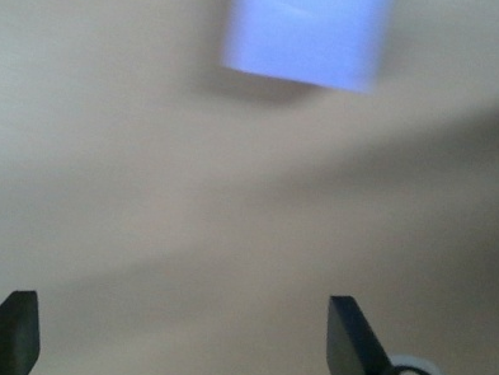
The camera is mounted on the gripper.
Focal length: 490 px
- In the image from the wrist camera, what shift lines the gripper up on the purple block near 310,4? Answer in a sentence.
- Relative to where the gripper currently aims, the purple block near 310,4 lies 5.2 centimetres to the right and 11.4 centimetres up.
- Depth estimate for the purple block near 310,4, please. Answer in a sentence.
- In this image, the depth of the purple block near 310,4 is roughly 21.6 centimetres.
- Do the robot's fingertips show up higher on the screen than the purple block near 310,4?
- No.
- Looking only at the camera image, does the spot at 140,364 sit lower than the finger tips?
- Yes.
